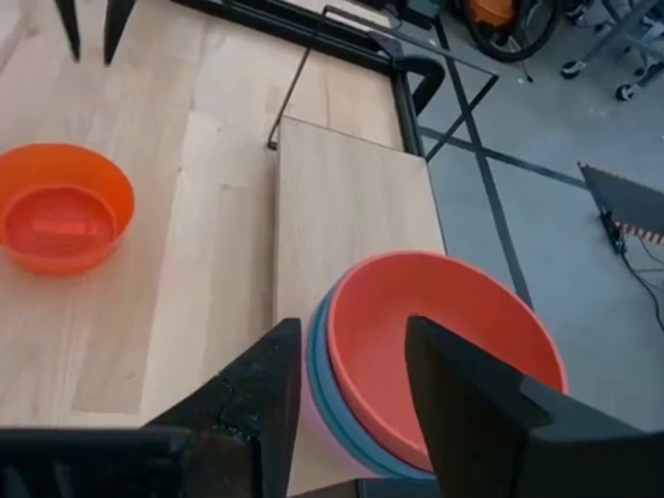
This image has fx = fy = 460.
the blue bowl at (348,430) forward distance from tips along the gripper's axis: 10 cm
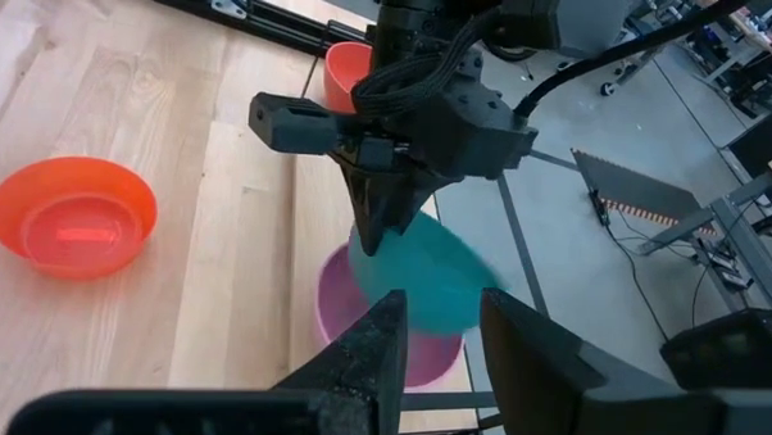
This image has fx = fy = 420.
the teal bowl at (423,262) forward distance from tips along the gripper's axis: 17 cm
